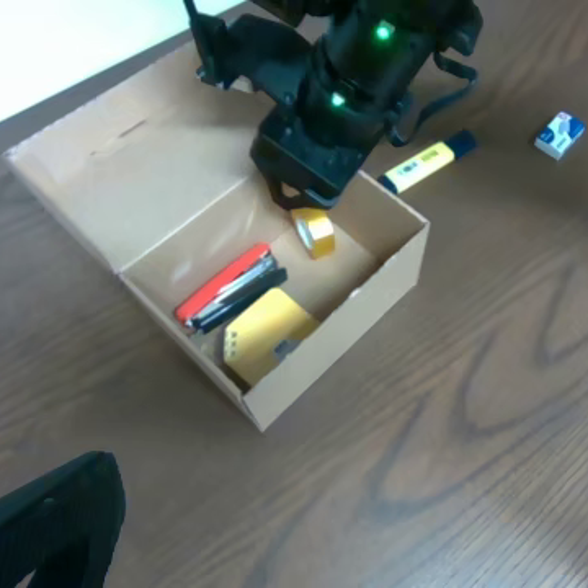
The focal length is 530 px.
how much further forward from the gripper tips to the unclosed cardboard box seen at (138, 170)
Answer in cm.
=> 36.9 cm
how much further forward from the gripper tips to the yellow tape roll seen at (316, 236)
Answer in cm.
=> 37.8 cm
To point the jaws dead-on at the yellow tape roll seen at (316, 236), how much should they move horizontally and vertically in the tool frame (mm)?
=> left: 41 mm, then down: 89 mm
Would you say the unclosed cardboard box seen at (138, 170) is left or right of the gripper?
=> left
